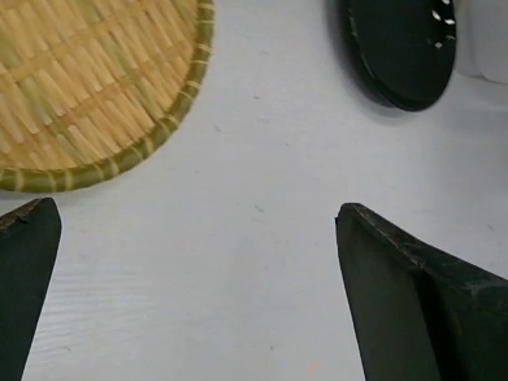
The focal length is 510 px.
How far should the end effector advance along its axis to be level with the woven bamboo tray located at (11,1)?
10.4 cm
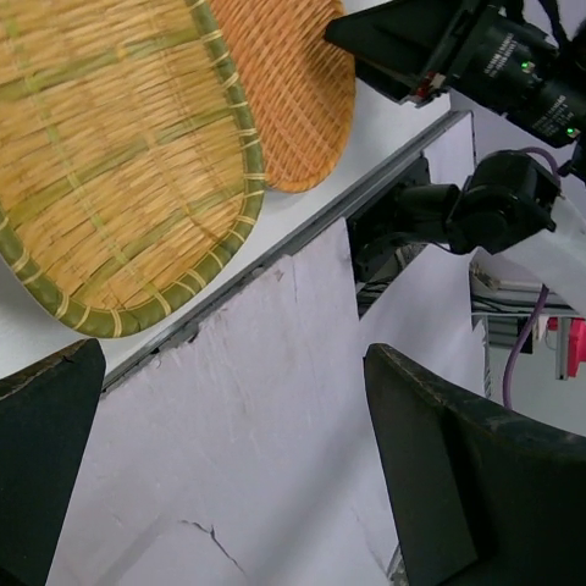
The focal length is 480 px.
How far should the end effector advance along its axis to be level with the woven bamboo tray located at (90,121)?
12.3 cm
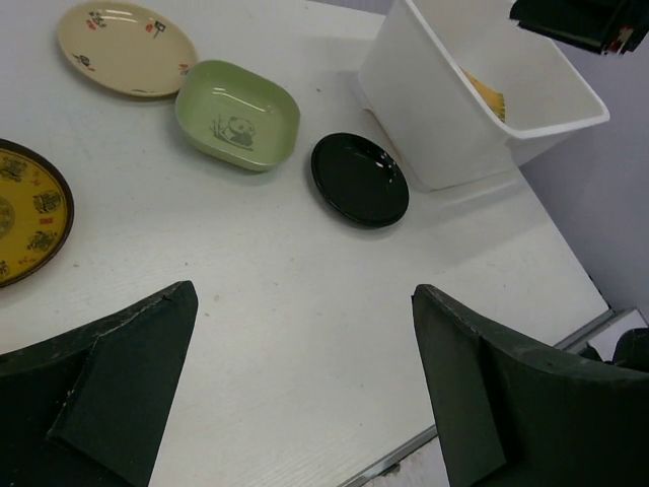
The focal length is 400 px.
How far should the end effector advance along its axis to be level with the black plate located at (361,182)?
33.0 cm
